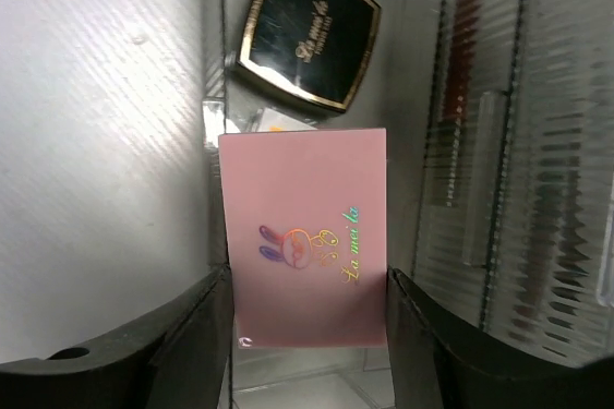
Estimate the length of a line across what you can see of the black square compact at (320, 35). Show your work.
True size ≈ 6.5 cm
Endpoints: (251, 8), (370, 55)
Size in the image = √((370 − 251)² + (55 − 8)²) = 128 px
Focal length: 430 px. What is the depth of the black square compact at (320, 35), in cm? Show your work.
Distance = focal length × true size / size in the image = 430 × 6.5 / 128 = 21.8 cm
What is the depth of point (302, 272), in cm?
13.7
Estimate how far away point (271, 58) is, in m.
0.206
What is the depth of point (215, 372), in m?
0.117
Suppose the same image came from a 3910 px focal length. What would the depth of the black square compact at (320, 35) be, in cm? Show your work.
Distance = focal length × true size / size in the image = 3910 × 6.5 / 128 = 198.6 cm
